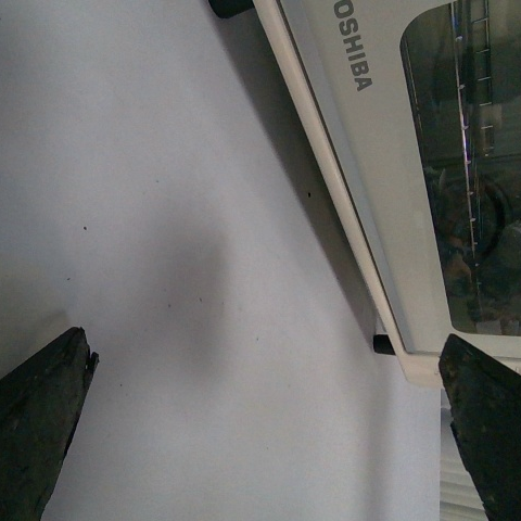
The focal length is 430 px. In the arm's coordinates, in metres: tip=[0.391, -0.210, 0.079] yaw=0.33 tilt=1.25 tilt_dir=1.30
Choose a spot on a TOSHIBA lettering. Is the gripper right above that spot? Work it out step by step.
TOSHIBA lettering: at (350, 42)
Going straight down, the gripper lands at: (117, 368)
Error right in the image ≈ 0.030 m
Error up in the image ≈ 0.116 m
Image right, in the arm's axes = (cos(yaw), sin(yaw)) = (cos(0.33), sin(0.33)) = (0.946, 0.324)
Image up, in the arm's axes = (-sin(yaw), cos(yaw)) = (-0.324, 0.946)
Move = error right × image right + error up × image up = 0.030 × (0.946, 0.324) + 0.116 × (-0.324, 0.946) = (-0.009, 0.119) m
Target = tip + move = (0.391, -0.210) + (-0.009, 0.119) = (0.382, -0.091) m
Length of the move = √((-0.009)² + 0.119²) = 0.119 m
Lined up (within 0.02 m)? 0.119 ≥ 0.02, so no
